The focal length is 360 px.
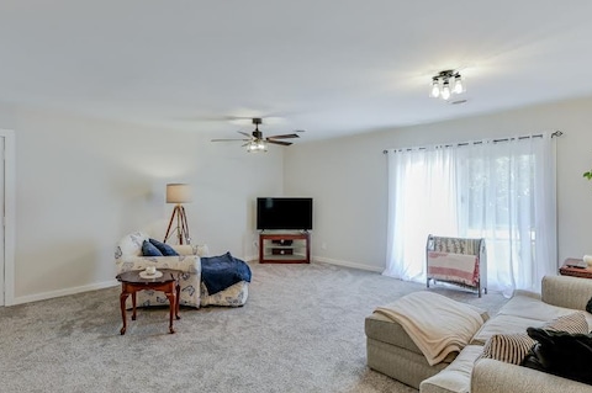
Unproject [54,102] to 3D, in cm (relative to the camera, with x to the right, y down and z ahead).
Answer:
(-281, -109, 394)

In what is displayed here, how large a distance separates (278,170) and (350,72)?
4.40 m

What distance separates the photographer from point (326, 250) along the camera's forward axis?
275 inches

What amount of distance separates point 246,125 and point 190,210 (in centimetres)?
176

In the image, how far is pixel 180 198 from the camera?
16.4 feet

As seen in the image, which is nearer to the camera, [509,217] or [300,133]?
[509,217]

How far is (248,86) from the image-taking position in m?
3.60

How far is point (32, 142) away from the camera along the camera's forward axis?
4.17 meters

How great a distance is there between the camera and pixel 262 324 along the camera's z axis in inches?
143

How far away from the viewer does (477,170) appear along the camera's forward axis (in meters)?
5.21

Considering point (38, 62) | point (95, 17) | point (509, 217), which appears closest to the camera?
point (95, 17)

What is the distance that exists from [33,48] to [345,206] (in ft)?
17.1

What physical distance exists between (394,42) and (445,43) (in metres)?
0.38

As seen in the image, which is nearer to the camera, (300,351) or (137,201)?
(300,351)

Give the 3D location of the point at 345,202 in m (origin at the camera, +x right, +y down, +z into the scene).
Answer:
(0.88, 0.12, 6.69)

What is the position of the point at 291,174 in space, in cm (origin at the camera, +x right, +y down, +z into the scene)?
(-12, -46, 754)

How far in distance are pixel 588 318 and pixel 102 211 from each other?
5.22 meters

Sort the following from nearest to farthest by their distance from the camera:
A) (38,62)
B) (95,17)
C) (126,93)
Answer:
(95,17)
(38,62)
(126,93)

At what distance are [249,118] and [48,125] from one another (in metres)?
2.59

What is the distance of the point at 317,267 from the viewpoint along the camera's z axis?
640cm

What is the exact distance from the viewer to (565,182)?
4.59m

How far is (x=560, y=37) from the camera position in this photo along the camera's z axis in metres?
2.75

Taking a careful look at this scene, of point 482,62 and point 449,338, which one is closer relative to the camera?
point 449,338
